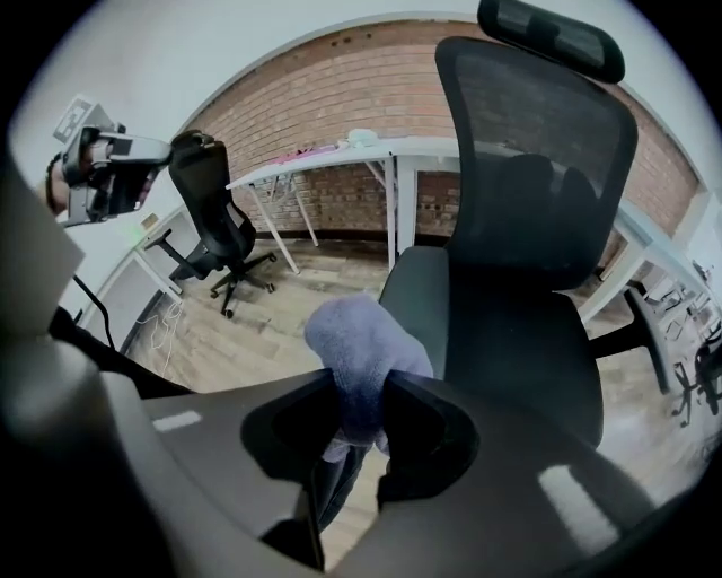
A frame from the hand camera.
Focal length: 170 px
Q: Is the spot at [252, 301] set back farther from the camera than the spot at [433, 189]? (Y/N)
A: Y
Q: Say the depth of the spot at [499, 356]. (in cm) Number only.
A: 28.7
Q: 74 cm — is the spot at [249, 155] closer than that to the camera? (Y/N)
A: N
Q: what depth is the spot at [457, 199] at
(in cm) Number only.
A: 93.9
